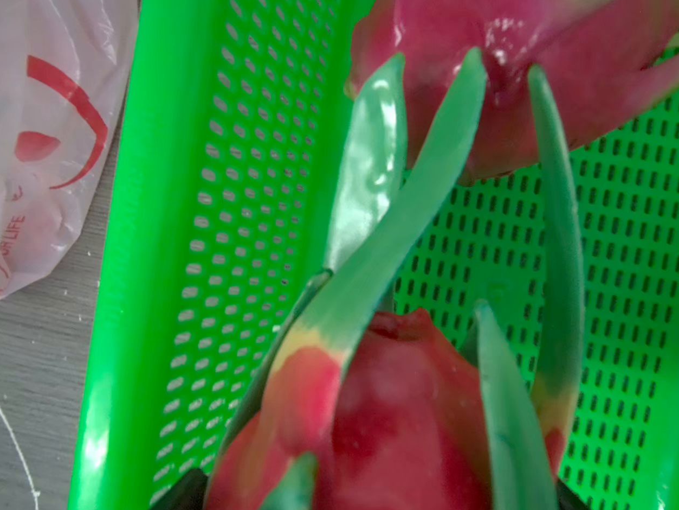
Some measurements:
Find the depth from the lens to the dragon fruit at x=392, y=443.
6.5cm
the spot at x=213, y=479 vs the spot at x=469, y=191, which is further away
The spot at x=469, y=191
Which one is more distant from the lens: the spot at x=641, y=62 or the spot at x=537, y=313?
The spot at x=537, y=313
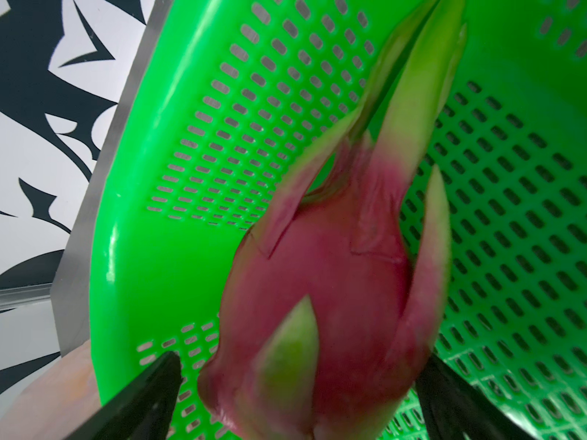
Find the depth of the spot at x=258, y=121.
12.3cm
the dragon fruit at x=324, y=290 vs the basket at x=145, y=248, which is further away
The basket
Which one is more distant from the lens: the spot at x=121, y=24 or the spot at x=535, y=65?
The spot at x=121, y=24
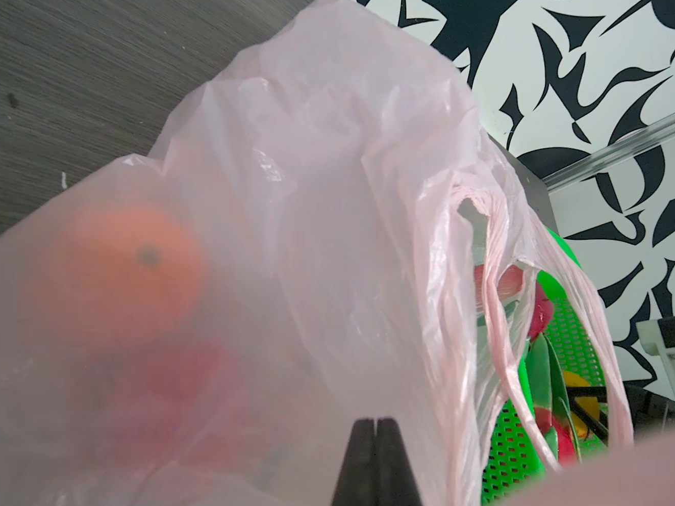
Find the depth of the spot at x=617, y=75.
60.5cm
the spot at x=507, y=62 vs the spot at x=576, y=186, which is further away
The spot at x=576, y=186
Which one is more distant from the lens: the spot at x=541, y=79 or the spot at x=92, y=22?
The spot at x=541, y=79
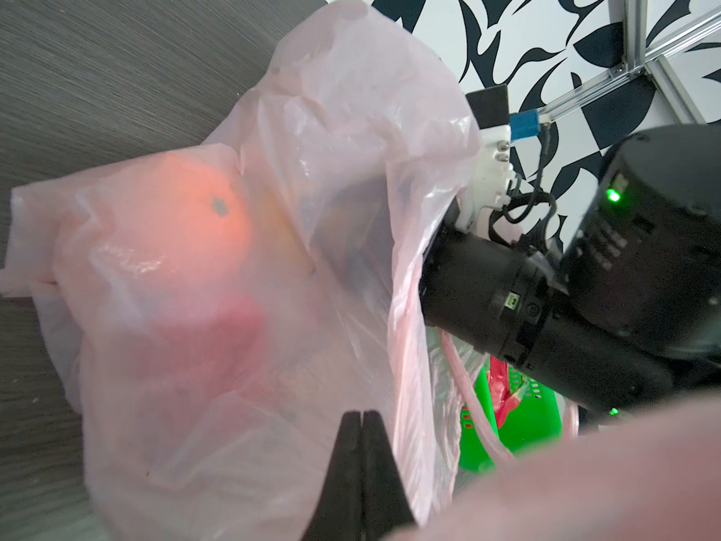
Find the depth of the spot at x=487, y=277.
15.6cm
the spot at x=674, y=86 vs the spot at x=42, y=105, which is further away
The spot at x=674, y=86
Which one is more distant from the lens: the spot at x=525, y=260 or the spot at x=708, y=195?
The spot at x=525, y=260
